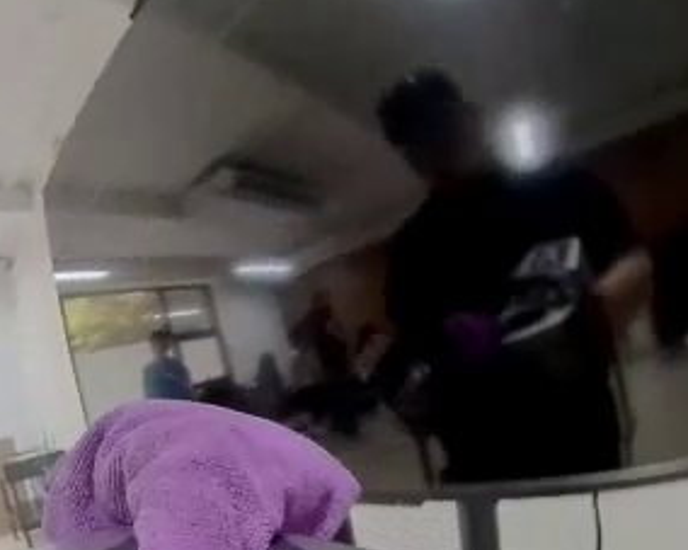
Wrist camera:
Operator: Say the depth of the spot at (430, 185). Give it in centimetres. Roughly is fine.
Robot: 26
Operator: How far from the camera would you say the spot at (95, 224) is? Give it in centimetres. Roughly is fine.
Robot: 51
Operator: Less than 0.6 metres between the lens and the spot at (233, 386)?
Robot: Yes
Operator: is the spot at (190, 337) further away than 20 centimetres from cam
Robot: Yes
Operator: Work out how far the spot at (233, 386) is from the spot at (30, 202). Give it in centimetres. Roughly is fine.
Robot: 302
